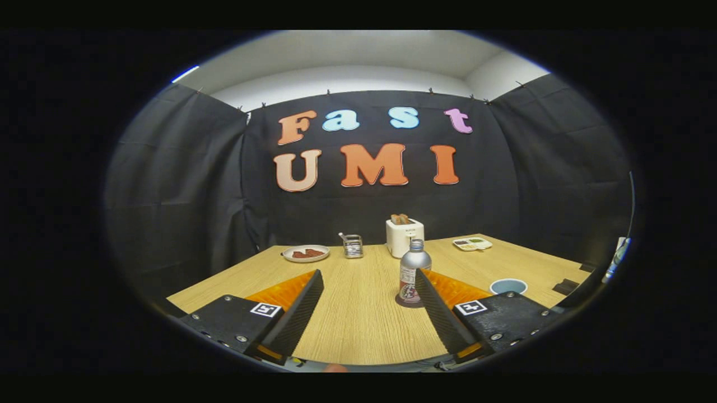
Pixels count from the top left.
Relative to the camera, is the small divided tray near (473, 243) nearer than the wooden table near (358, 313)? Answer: No
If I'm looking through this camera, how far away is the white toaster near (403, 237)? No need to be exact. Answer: 0.61 m
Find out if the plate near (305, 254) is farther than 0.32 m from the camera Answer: Yes
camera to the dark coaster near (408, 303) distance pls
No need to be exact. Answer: 0.32 m
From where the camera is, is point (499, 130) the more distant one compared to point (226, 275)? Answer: Yes
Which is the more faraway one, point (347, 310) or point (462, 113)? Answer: Point (462, 113)
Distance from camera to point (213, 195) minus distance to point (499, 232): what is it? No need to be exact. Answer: -0.13 m
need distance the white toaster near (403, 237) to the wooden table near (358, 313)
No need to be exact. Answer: 0.36 m
